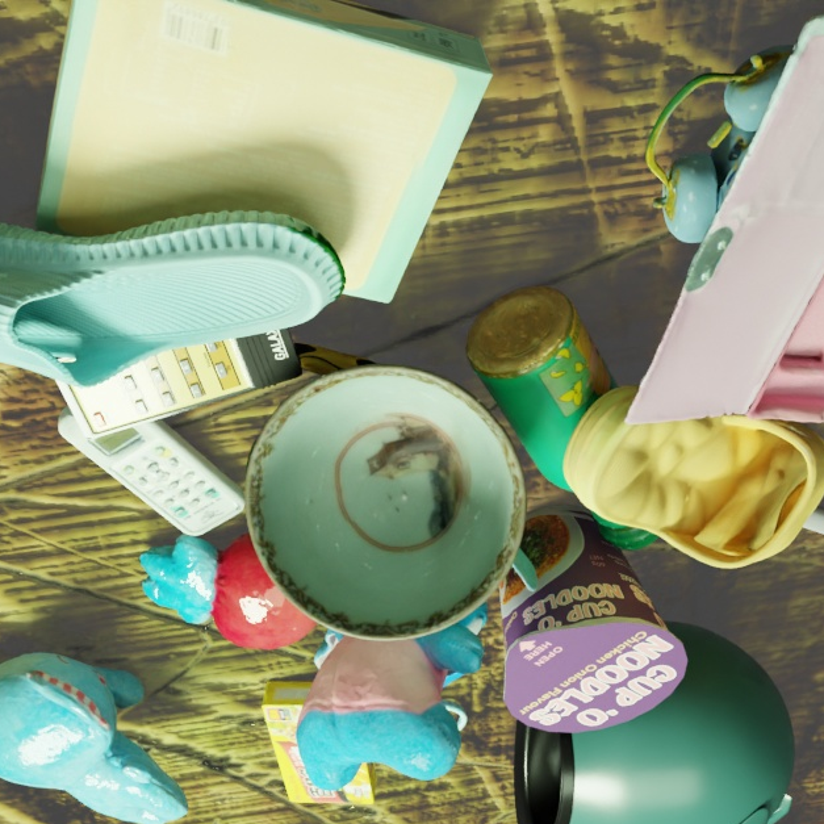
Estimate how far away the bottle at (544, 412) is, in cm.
75.3
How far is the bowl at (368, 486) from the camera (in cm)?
71.5
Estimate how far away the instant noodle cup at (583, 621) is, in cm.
83.0
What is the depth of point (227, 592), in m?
0.80
